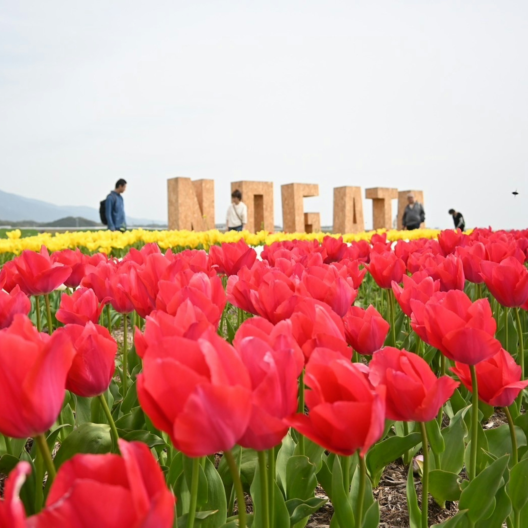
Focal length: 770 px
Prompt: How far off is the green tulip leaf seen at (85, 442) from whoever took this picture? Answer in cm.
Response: Somewhere near 61.5 cm.

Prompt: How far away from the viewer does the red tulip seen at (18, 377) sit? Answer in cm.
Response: I'd estimate 43.9 cm.

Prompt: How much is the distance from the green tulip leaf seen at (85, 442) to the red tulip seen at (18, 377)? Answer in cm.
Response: approx 19.2 cm

